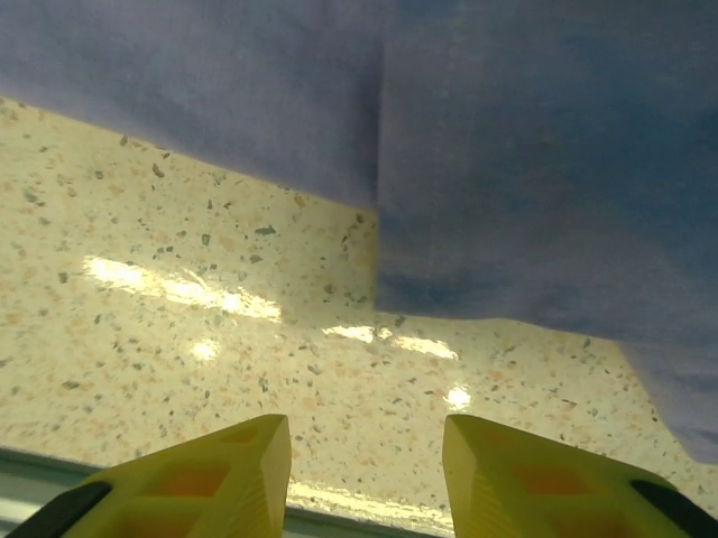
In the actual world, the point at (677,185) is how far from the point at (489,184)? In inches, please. Estimated: 1.8 in.
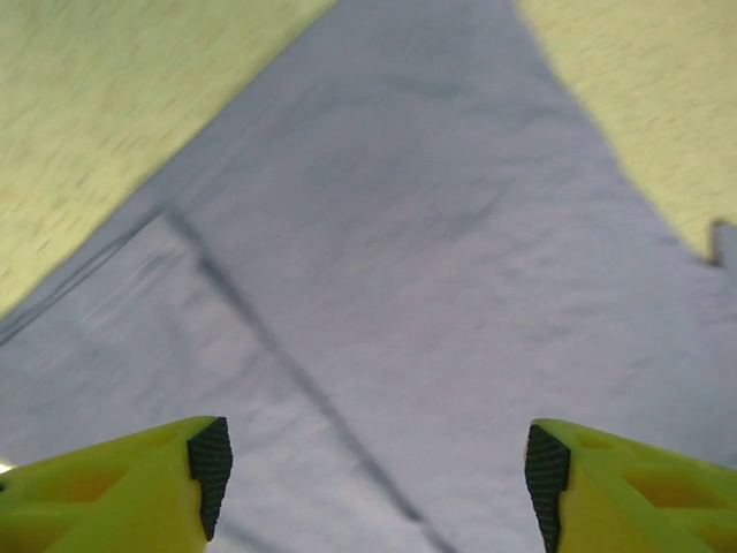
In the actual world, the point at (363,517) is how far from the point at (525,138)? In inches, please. Estimated: 10.8 in.
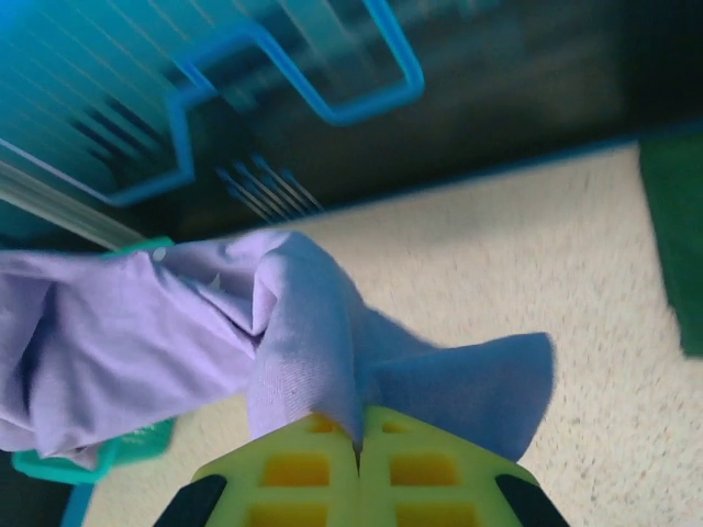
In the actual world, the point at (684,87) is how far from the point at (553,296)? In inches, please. Estimated: 9.2 in.
